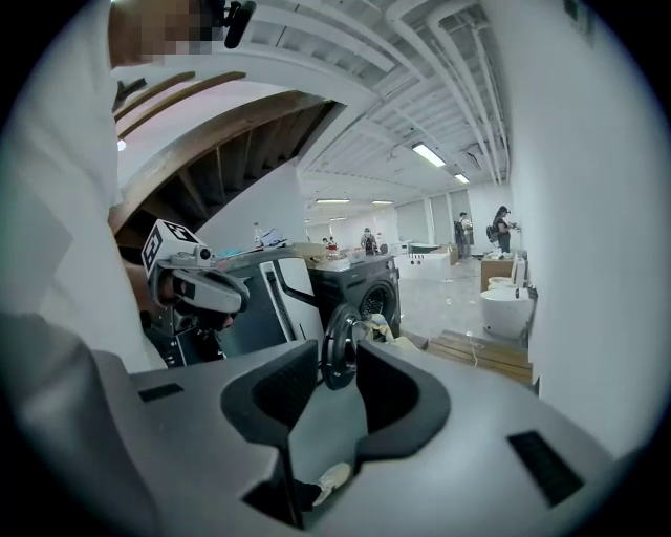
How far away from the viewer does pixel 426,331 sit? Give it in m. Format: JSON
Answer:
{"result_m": 1.8}
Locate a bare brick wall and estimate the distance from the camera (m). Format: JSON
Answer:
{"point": null, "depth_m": null}
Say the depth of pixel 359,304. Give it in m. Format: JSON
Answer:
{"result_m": 1.1}
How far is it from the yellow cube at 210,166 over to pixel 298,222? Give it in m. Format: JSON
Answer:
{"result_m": null}
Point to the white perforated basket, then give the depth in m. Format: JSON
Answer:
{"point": null, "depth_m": null}
